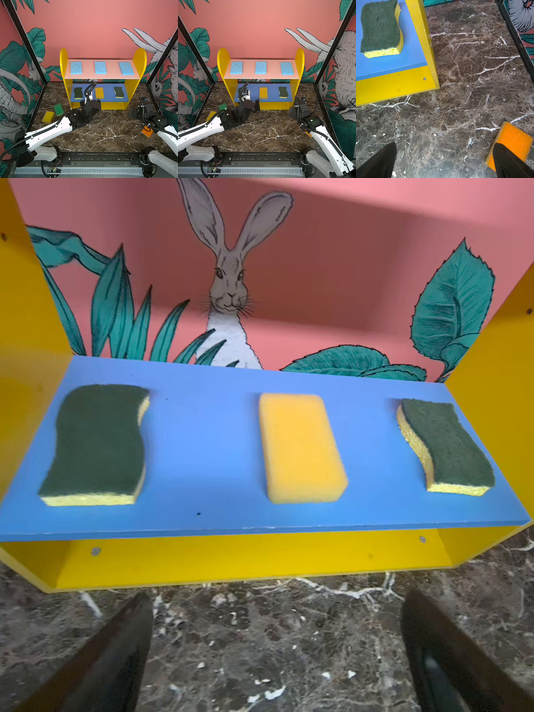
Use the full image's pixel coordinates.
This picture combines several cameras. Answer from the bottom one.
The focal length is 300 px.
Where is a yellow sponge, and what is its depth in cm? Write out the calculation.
Pixel: (300, 448)
Edge pixels: (297, 394), (309, 503)
Span in the image = √((309 - 297)² + (503 - 394)²) = 110 px
Physical span ≈ 11.2 cm
Depth = focal length × physical span / span in the image = 300 × 11.2 / 110 = 30.5 cm
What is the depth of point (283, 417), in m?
0.307
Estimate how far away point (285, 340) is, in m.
0.593
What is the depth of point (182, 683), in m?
0.298
